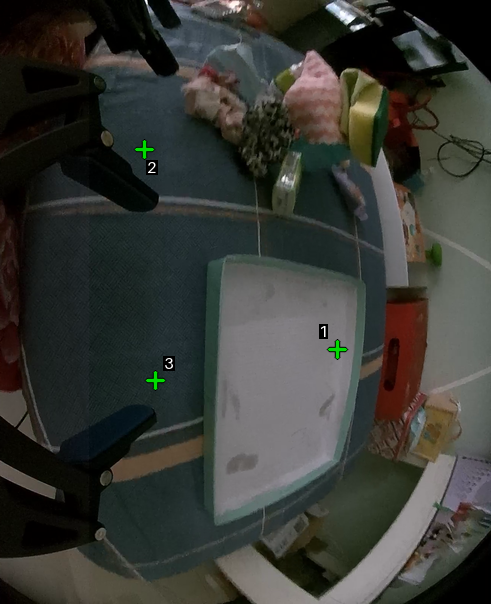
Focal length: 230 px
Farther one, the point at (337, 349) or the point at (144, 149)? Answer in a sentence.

The point at (337, 349) is farther.

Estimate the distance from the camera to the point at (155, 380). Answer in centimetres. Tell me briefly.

Depth: 18.1 centimetres.

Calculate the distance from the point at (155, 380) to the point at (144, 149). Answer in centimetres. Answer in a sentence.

I get 20.4 centimetres.

